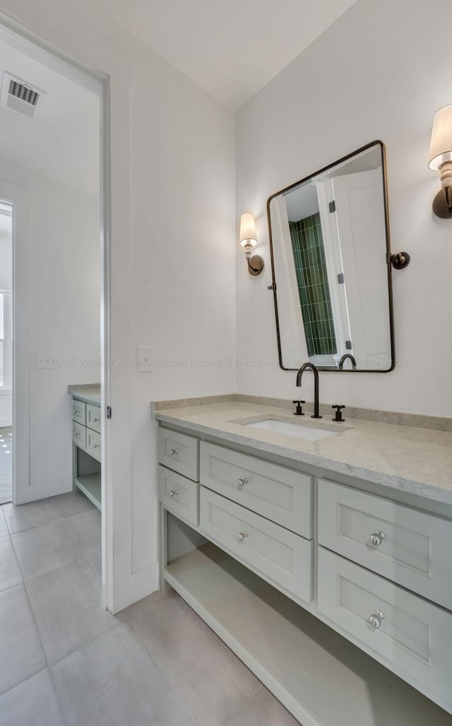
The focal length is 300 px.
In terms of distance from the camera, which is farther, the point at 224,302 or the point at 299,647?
the point at 224,302

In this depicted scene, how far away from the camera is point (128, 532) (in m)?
1.49

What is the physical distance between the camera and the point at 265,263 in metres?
1.86

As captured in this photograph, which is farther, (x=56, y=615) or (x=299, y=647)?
(x=56, y=615)

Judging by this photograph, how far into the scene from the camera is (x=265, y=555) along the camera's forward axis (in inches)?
41.9

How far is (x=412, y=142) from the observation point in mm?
1225

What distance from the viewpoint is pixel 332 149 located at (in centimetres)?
151

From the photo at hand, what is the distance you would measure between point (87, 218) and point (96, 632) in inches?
123

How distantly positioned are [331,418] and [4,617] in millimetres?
1776

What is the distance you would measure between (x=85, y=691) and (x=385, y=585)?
114cm

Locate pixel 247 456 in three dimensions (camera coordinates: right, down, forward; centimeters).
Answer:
(8, 35, 112)

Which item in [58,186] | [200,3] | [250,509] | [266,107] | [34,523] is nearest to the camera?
[250,509]

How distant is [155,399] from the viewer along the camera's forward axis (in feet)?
5.29

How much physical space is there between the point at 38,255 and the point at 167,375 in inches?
75.0

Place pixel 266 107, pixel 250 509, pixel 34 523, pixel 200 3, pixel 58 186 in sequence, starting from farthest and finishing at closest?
pixel 58 186
pixel 34 523
pixel 266 107
pixel 200 3
pixel 250 509

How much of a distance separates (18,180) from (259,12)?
7.04ft

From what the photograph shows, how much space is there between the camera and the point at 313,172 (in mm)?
1591

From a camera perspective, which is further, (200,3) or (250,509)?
(200,3)

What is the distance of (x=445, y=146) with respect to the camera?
3.45 feet

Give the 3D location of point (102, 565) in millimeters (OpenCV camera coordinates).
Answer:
(-610, 1004, 1504)

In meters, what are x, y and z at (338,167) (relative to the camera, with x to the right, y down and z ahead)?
(0.54, -0.94, 1.47)

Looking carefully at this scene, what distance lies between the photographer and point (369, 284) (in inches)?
54.2

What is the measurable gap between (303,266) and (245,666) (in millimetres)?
1791
